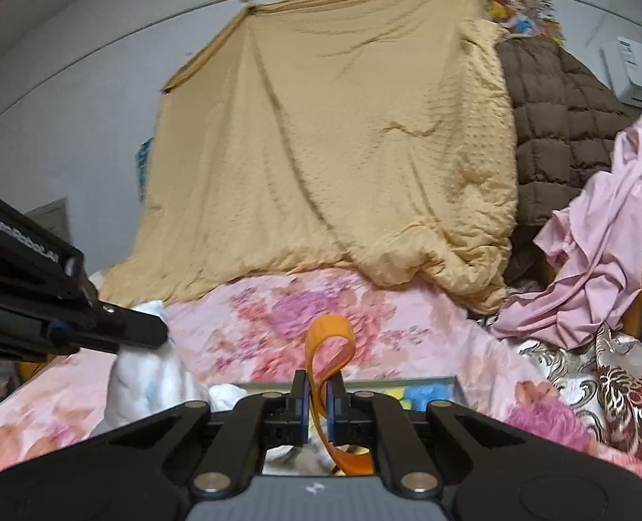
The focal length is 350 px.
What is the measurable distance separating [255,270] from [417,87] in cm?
74.2

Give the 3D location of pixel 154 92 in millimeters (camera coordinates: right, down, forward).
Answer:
(-688, -726, 1252)

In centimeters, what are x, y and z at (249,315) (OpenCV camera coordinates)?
(-14.9, 11.3, 71.8)

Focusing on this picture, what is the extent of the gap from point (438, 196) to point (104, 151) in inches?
54.45

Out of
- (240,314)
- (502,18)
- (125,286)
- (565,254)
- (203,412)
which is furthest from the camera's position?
(502,18)

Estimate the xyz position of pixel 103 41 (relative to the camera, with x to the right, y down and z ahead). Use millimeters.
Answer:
(-1028, -1098, 1222)

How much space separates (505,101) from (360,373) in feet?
2.163

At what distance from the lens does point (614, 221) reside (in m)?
0.403

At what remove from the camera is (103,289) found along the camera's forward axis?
0.774 meters

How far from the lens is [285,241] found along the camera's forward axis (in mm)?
842

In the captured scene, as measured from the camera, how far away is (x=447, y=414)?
0.080 metres

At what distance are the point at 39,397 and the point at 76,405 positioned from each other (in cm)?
6.2

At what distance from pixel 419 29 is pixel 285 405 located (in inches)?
52.17

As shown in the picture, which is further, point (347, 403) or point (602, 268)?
point (602, 268)

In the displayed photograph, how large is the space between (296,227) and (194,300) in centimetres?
30.4

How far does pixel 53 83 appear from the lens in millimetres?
1291

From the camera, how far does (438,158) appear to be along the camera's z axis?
2.935 feet

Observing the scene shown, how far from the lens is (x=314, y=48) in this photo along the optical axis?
1097mm

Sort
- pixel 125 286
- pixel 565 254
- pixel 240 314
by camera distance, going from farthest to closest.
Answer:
1. pixel 125 286
2. pixel 240 314
3. pixel 565 254

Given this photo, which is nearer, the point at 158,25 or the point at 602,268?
the point at 602,268

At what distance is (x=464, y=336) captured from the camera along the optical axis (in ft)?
1.921

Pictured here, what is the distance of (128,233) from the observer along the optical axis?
1348mm

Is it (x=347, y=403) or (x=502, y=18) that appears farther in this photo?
(x=502, y=18)
